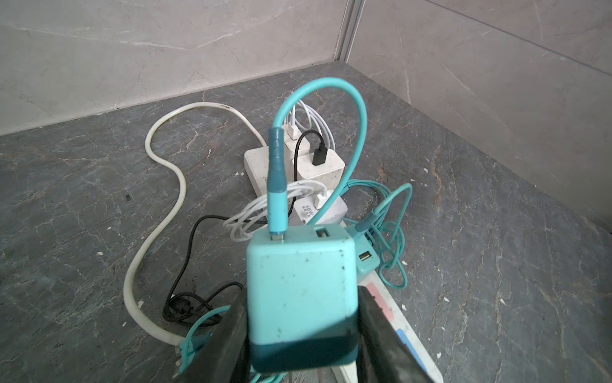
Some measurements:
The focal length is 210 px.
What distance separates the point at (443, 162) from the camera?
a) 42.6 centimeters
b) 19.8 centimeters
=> a
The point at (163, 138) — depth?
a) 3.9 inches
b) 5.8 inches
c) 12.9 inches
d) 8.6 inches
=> c
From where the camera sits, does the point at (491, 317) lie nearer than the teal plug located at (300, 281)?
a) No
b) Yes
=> a
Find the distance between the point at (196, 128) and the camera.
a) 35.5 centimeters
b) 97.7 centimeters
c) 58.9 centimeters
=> a
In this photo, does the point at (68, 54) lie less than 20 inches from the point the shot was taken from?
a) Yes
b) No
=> a
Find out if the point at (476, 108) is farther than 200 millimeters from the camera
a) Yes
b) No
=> a
